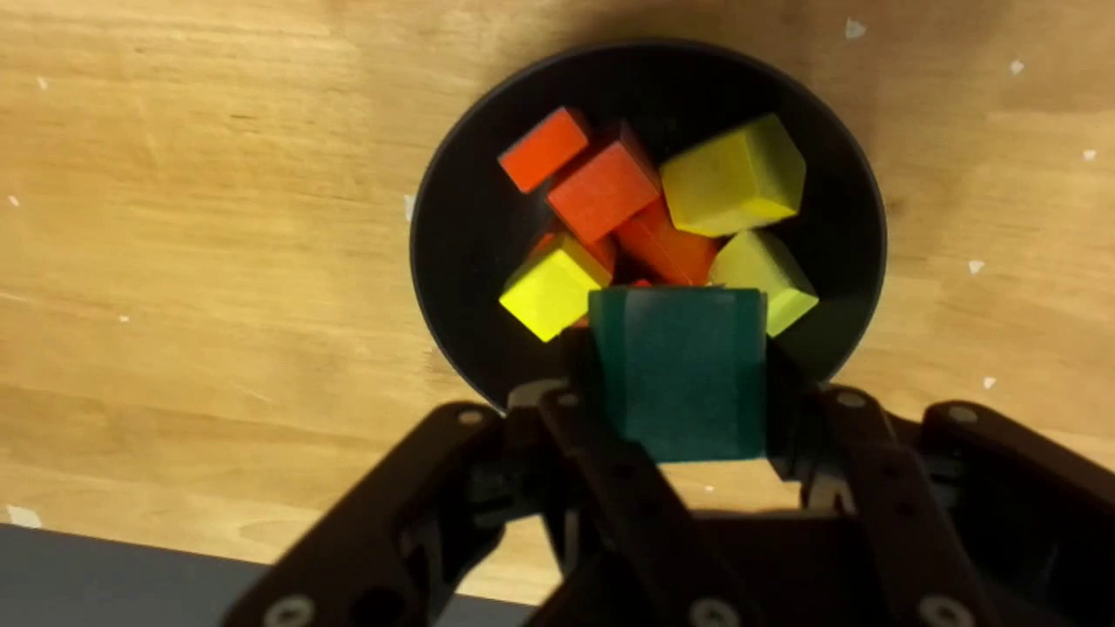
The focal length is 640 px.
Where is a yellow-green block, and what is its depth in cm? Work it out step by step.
Location: (753, 264)
Edges: (727, 245), (804, 314)
Apparent size = √((804 - 727)² + (314 - 245)²) = 103 px
True size ≈ 4.0 cm
Depth = focal length × true size / apparent size = 640 × 4.0 / 103 = 24.9 cm
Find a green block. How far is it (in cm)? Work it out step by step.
Location: (679, 336)
Edges: (677, 287), (677, 461)
Apparent size = 461 - 287 = 174 px
True size ≈ 3.9 cm
Depth = focal length × true size / apparent size = 640 × 3.9 / 174 = 14.3 cm
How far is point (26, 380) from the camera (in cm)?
39.8
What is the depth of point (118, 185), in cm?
31.4
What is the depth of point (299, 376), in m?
0.37
